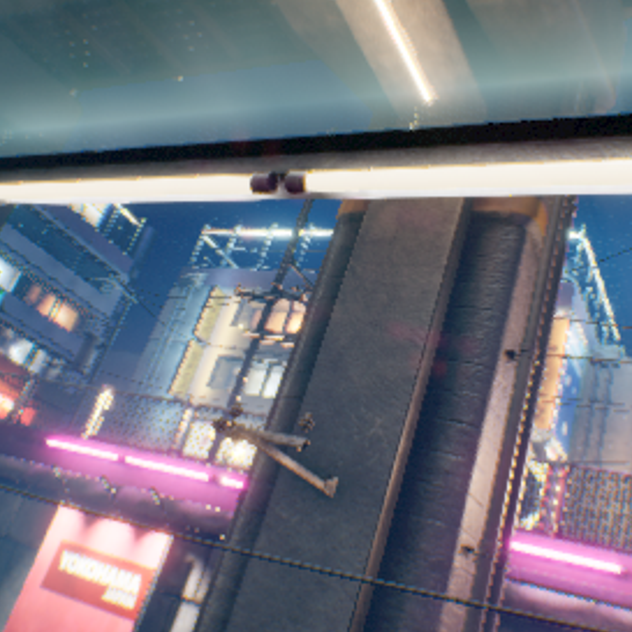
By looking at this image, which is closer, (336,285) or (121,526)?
(336,285)

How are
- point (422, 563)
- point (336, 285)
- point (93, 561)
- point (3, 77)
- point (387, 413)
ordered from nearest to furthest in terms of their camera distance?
point (422, 563)
point (387, 413)
point (336, 285)
point (93, 561)
point (3, 77)

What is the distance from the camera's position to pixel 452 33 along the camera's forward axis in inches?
383

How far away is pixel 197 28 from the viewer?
53.4ft

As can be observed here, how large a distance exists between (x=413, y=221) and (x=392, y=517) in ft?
13.4

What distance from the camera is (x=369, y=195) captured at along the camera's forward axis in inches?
117

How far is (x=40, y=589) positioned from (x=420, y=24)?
435 inches

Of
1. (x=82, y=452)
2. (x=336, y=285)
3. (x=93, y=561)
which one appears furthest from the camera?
(x=82, y=452)

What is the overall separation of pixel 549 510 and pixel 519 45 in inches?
274

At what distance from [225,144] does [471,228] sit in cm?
775

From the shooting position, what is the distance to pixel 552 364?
25728 mm

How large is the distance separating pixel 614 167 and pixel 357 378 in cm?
757

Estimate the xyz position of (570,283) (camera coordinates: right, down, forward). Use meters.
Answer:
(9.54, -1.29, 27.09)

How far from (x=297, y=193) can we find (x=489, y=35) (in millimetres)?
8949

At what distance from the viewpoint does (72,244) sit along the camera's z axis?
43.9 meters

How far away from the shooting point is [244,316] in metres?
34.9

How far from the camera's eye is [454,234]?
10122 mm

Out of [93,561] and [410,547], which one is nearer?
[410,547]

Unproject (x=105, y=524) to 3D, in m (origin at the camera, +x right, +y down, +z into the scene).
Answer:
(-3.57, 3.52, 13.19)

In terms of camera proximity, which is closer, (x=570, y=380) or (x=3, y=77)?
(x=3, y=77)

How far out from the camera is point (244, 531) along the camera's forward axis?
32.4ft

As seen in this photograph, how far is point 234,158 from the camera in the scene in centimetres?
324

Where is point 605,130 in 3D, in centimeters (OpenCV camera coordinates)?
(96, -62, 237)
